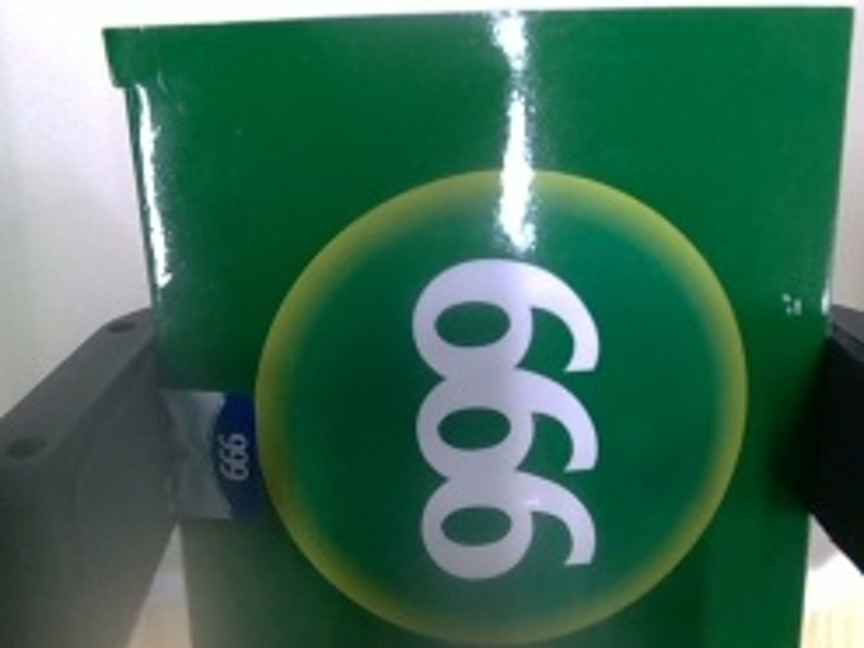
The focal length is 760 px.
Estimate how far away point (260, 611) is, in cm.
8.8
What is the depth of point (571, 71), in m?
0.074
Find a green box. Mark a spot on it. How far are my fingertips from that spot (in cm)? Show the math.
Where the fingertips would meet: pixel (482, 341), depth ≈ 11.2 cm
Green box: pixel (487, 208), depth ≈ 7.6 cm
Forward = object depth - fingertip depth = 7.6 - 11.2 = -3.6 cm
Right of the fingertips ≈ -0.2 cm
Down from the fingertips ≈ -1.5 cm
Distance = √(forward² + right² + down²) = √((-3.6)² + (-0.2)² + (-1.5)²) = 3.9 cm
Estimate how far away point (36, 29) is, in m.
0.255
